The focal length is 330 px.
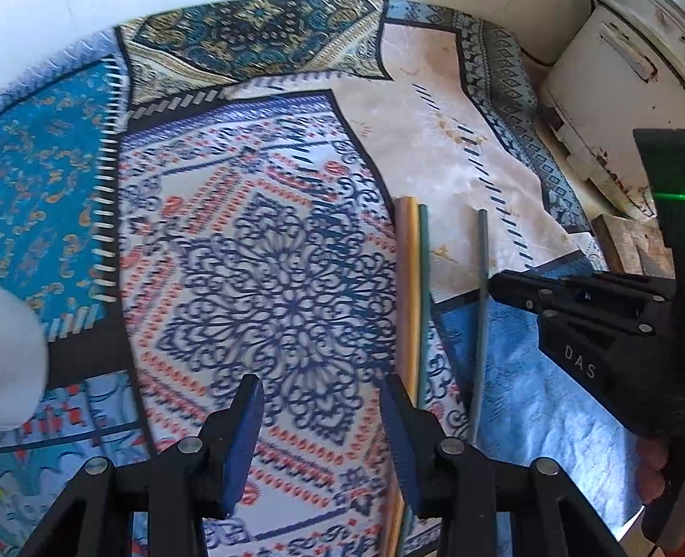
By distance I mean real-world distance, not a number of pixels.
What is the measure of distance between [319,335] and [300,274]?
35 mm

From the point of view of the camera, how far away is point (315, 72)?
244mm

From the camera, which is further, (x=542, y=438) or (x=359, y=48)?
(x=359, y=48)

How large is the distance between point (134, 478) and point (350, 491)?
4.52 inches

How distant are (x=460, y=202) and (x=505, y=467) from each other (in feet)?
0.643

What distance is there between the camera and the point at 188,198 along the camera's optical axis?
0.596 feet

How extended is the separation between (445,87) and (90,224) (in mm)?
345

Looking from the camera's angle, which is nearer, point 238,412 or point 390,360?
point 238,412

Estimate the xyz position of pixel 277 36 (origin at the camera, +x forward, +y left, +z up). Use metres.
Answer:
(0.235, 0.055, 0.223)

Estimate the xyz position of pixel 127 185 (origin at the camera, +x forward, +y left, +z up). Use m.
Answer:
(0.175, 0.139, 0.064)

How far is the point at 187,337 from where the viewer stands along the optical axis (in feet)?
0.500

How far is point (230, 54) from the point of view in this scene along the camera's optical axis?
237 millimetres

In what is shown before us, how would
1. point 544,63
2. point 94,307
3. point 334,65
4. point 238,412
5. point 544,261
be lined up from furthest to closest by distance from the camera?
point 544,63
point 334,65
point 544,261
point 94,307
point 238,412

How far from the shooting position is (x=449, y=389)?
17.4 cm

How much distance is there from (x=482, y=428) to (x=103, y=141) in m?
0.329

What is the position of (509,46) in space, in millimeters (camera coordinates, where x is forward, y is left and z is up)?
(272, -196, 270)

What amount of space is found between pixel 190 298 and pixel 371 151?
0.514 ft

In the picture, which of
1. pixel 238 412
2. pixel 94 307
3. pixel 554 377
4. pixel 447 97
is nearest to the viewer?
pixel 238 412

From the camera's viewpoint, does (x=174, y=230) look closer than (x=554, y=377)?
Yes

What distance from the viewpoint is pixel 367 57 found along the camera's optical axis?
27.8 centimetres

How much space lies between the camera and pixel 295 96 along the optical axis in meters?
0.233

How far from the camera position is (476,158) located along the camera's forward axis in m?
0.254

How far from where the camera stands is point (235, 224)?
0.183 meters
